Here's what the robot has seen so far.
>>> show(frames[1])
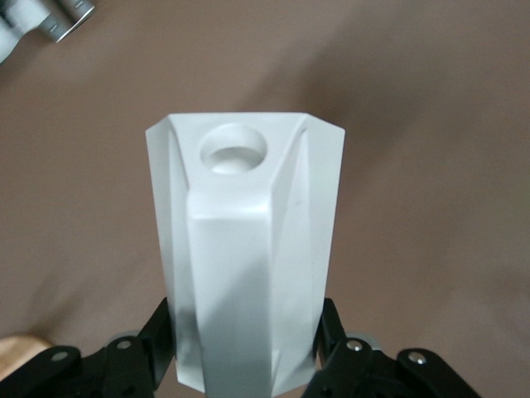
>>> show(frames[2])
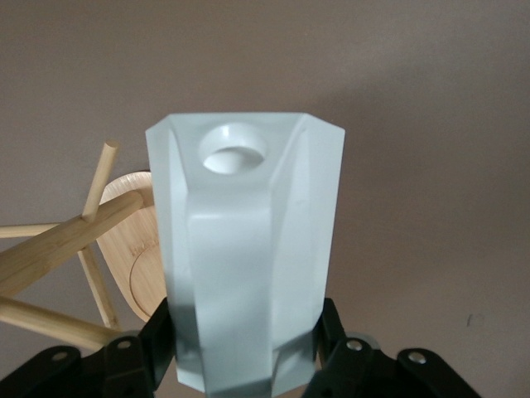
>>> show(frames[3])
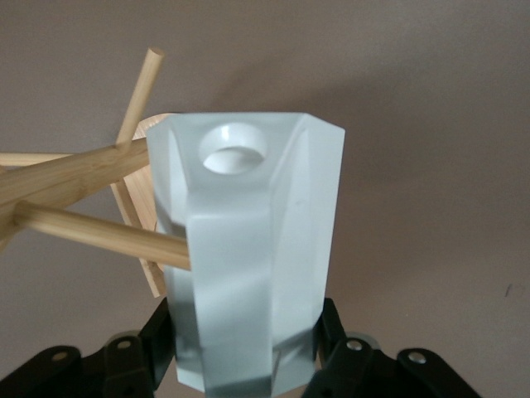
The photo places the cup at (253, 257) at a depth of 0.097 meters.
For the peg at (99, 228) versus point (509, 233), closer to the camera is the peg at (99, 228).
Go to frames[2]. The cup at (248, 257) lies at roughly 0.096 meters from the camera.
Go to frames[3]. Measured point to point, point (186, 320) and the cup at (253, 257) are 0.051 meters apart.
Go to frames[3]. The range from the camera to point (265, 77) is 0.351 meters.
